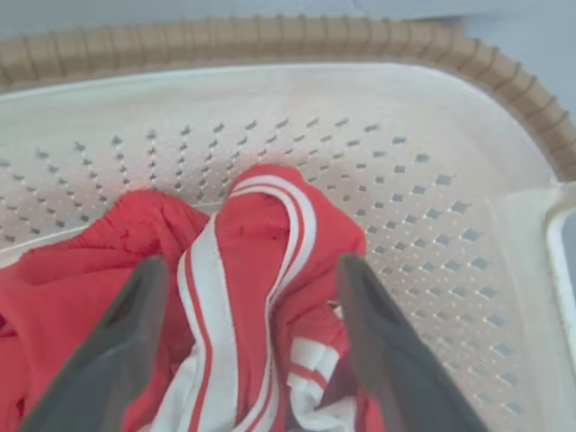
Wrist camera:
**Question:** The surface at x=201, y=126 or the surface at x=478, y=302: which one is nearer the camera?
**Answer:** The surface at x=201, y=126.

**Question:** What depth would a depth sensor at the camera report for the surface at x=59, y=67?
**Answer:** 11.5 cm.

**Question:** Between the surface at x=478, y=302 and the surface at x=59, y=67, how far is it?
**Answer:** 20.1 cm.

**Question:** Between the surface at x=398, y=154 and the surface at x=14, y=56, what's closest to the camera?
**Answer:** The surface at x=14, y=56.

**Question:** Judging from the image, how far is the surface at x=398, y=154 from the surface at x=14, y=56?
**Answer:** 15.3 cm.

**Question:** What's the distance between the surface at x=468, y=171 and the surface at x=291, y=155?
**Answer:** 7.7 cm.

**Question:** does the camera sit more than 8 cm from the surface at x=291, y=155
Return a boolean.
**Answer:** True

